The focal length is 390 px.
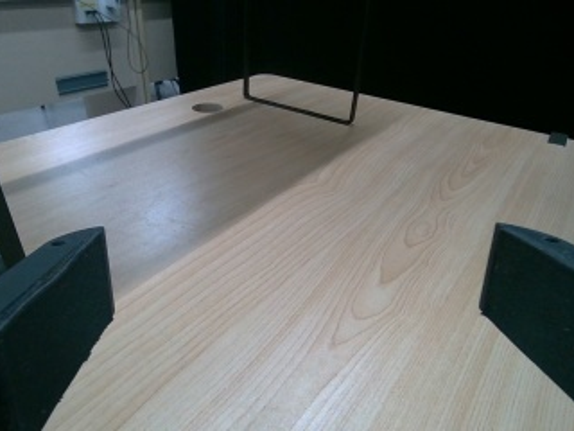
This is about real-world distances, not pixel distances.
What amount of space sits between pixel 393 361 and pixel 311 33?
1.312 metres

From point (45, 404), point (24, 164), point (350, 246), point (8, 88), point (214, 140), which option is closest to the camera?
point (45, 404)

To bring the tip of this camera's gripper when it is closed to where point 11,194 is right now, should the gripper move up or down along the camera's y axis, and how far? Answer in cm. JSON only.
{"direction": "up", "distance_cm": 3.1}

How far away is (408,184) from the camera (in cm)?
48.4

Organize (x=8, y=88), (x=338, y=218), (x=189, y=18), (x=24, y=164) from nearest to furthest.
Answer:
(x=338, y=218) < (x=24, y=164) < (x=8, y=88) < (x=189, y=18)

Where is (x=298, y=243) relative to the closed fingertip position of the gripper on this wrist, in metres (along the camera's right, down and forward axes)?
(0.010, 0.018, 0.252)

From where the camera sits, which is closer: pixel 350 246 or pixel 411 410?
pixel 411 410

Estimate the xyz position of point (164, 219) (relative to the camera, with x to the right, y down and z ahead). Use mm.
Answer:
(-124, 5, 386)

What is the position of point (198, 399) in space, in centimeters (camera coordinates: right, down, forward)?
(-5.3, 10.8, 22.6)

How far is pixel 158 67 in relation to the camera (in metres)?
1.788

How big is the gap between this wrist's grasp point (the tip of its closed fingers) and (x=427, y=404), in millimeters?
180

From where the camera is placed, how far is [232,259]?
0.340m

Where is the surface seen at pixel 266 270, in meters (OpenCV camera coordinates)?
(-0.018, 0.046, 0.331)

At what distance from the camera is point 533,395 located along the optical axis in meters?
0.247

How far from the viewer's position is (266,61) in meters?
1.540

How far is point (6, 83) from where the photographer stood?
1344 mm

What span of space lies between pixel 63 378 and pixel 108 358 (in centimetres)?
20.1

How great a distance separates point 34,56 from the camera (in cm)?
138.3

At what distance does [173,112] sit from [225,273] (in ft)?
1.460

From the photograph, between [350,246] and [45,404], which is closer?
[45,404]

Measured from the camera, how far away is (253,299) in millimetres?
301

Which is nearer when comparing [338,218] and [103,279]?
[103,279]

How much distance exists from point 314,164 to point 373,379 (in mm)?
320

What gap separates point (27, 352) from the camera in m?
0.058

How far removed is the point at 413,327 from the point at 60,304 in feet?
0.866

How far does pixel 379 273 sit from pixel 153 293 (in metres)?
0.186

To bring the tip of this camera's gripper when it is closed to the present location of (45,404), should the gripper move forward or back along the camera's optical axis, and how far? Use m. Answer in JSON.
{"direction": "back", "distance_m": 0.051}
